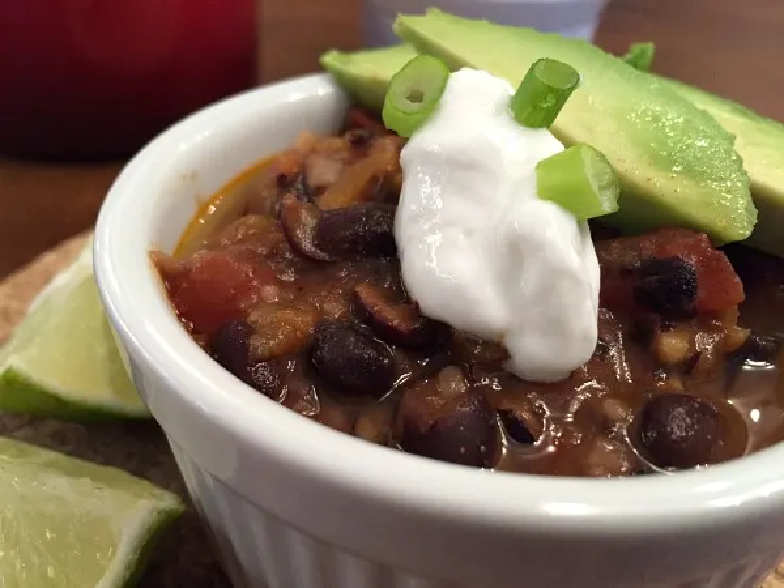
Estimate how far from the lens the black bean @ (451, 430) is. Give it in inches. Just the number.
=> 6.3
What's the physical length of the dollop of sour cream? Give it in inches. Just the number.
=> 1.5
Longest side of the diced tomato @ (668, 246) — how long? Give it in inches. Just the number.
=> 0.7
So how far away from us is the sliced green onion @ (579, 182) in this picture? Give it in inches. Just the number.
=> 6.4
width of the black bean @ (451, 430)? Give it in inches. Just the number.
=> 0.3
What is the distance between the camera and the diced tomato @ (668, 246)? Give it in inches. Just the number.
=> 6.9
